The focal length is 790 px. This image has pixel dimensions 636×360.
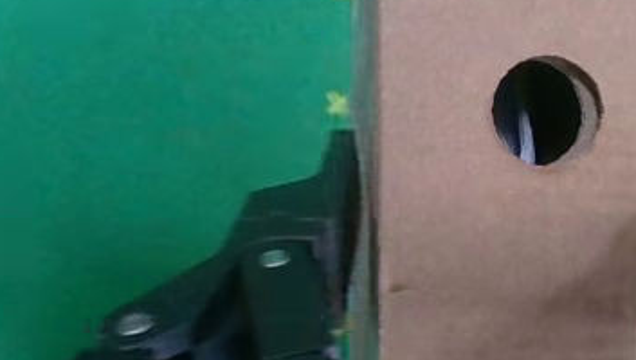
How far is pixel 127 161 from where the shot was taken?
1.263 ft

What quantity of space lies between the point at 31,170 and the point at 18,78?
1.72 inches

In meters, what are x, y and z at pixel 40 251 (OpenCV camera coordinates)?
(-0.125, 0.032, 0.389)

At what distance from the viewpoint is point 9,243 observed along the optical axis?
0.392 m

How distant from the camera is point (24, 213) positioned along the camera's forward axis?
391 mm

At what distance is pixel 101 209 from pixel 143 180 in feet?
0.075

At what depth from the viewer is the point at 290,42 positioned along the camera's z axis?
0.376 metres

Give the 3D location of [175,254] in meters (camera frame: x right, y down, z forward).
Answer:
(-0.063, 0.034, 0.378)

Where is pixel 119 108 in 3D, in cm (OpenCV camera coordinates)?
(-9.0, -3.4, 38.7)

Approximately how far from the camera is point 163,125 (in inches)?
15.09

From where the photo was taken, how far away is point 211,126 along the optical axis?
38.0 centimetres

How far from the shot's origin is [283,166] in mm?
372

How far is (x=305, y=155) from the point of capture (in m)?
0.371

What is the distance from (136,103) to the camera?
0.386 meters

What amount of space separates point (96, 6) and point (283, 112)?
103mm
